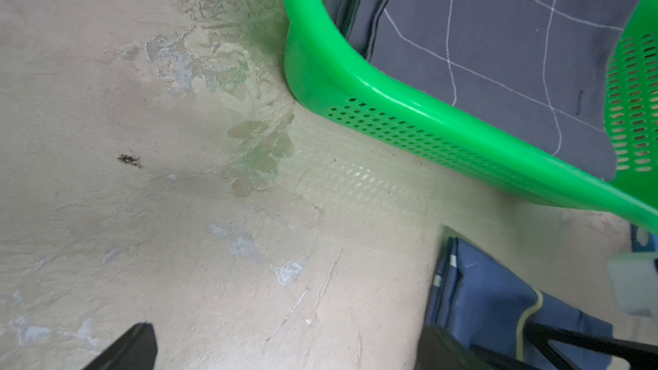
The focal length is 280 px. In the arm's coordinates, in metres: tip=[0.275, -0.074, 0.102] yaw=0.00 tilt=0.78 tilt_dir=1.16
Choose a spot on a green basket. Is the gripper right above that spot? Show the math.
Green basket: at (409, 113)
Spot straight below the gripper: (240, 298)
Gap right in the picture ≈ 0.054 m
Gap up in the picture ≈ 0.083 m
Picture right, in the arm's axes = (cos(yaw), sin(yaw)) = (cos(0.00), sin(0.00)) = (1.000, 0.000)
Picture up, in the arm's axes = (-sin(yaw), cos(yaw)) = (0.000, 1.000)
Move = gap right · picture right + gap up · picture up = 0.054 · (1.000, 0.000) + 0.083 · (0.000, 1.000) = (0.054, 0.083) m
Goal = tip + move = (0.275, -0.074) + (0.054, 0.083) = (0.329, 0.009) m
Length of the move = √(0.054² + 0.083²) = 0.099 m
Lined up (within 0.02 m)? 0.099 ≥ 0.02, so no
